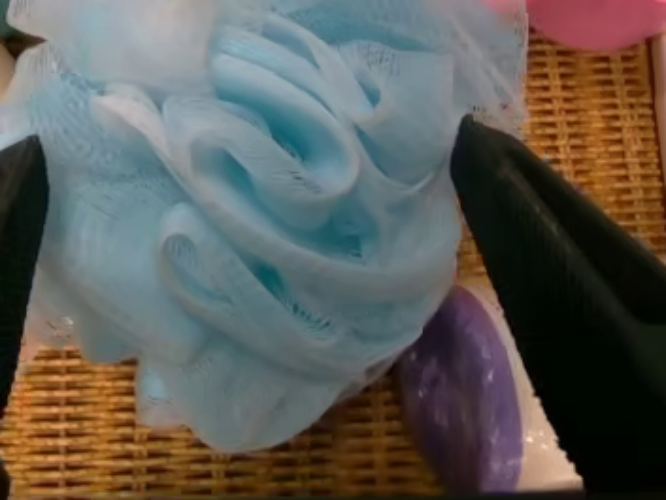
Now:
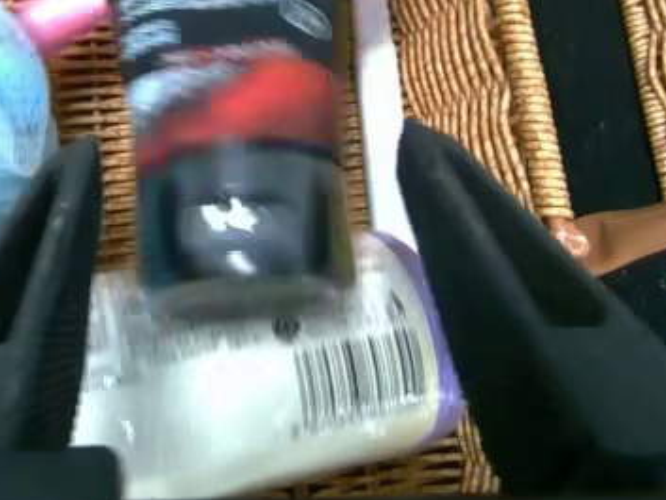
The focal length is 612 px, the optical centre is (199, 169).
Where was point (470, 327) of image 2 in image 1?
on the gripper
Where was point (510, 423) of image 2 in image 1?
on the gripper
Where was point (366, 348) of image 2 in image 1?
out of view
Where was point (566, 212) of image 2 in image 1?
out of view
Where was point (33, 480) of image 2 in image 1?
on the gripper
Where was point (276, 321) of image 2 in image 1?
out of view
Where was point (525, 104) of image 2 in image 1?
out of view
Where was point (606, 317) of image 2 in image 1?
on the gripper
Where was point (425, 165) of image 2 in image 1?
on the gripper
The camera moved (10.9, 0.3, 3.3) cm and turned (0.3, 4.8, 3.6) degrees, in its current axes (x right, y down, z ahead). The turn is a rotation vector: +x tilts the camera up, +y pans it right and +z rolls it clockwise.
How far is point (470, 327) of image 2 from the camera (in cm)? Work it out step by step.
In image 1: it moves with the camera, so can't triangulate
Depth ~ 9.3 cm
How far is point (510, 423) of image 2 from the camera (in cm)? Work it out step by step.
In image 1: it moves with the camera, so can't triangulate
Depth ~ 8.2 cm
